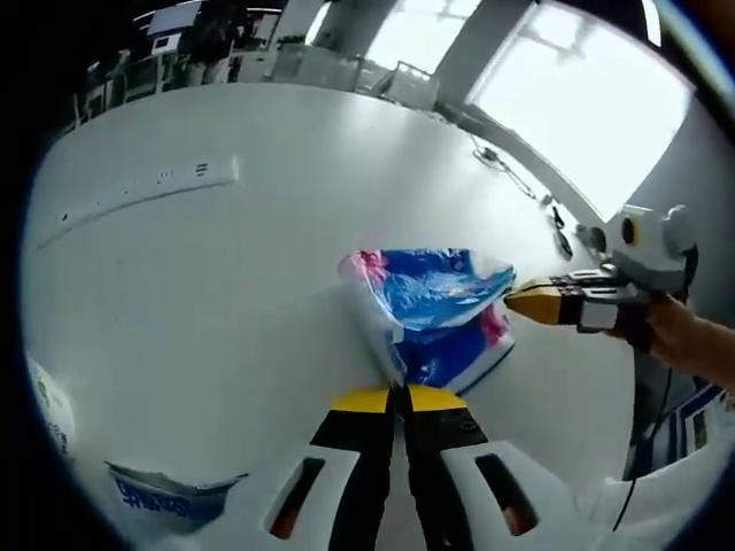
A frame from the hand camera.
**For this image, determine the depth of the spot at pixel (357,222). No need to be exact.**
Roughly 213 millimeters.

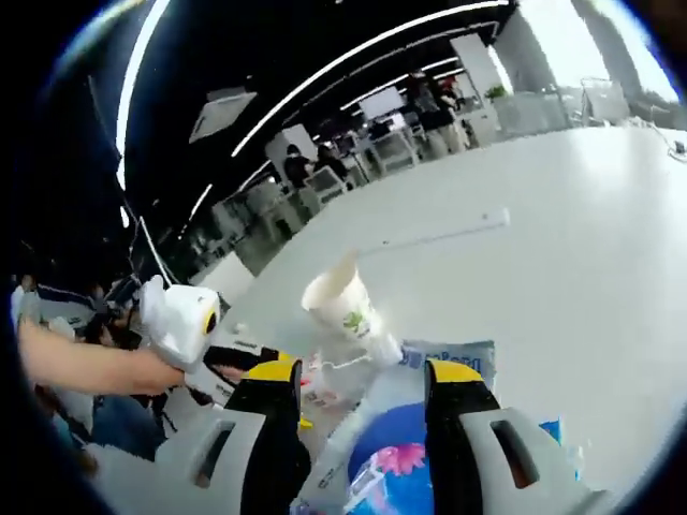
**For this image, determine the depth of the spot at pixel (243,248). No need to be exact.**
Roughly 4594 millimeters.

